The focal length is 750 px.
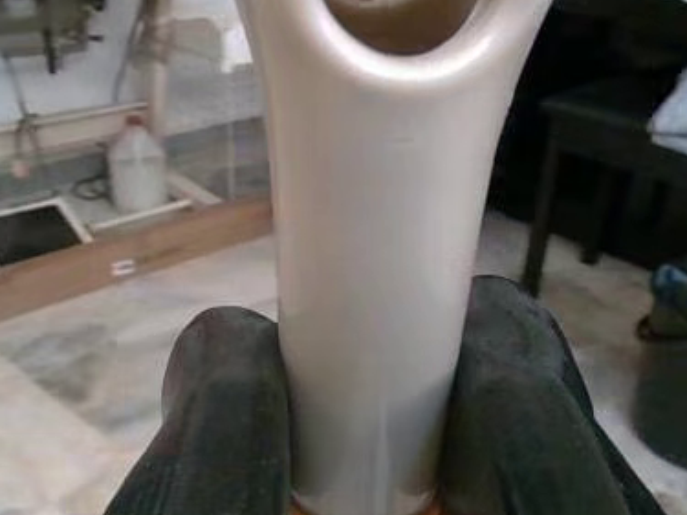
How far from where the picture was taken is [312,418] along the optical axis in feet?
0.27

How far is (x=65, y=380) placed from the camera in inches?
52.47

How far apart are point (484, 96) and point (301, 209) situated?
1.9 cm

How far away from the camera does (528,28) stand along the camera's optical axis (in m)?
0.07

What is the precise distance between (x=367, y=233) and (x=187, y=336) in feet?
0.12

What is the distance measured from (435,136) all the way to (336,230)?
13 millimetres

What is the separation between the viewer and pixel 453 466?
84 millimetres

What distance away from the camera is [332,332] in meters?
0.08

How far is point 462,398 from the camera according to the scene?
0.08 m

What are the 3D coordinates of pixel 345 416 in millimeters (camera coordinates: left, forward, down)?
(0, 81, 18)

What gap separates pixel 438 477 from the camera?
3.59 inches

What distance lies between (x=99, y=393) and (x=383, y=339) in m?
1.32

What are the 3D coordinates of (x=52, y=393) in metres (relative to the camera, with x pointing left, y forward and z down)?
(0.518, 1.298, 0.242)

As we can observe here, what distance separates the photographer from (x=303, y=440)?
85 millimetres

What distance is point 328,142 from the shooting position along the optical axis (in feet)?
0.21

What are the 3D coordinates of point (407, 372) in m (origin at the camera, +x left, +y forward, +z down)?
(-0.007, 0.079, 0.012)
